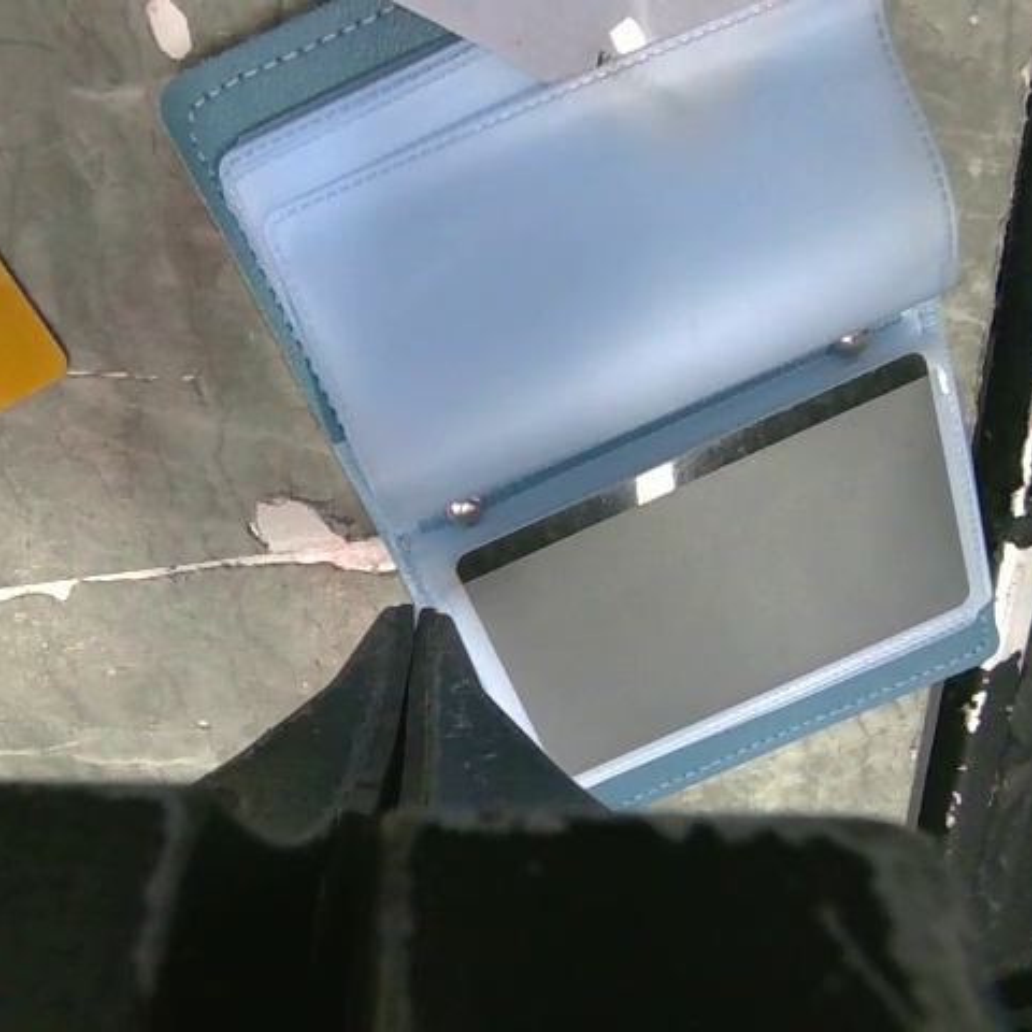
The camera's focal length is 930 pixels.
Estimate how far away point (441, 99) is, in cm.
13.1
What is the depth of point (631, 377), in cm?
14.6
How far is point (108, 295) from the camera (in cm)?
14.3
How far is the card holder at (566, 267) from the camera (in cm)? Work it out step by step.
Real size: about 10.2 cm
Edges: (346, 463), (949, 207)
Size in the image = sqrt((949 - 346)^2 + (463 - 207)^2) = 655 px
Depth = focal length * real size / size in the image = 930 * 10.2 / 655 = 14.5 cm
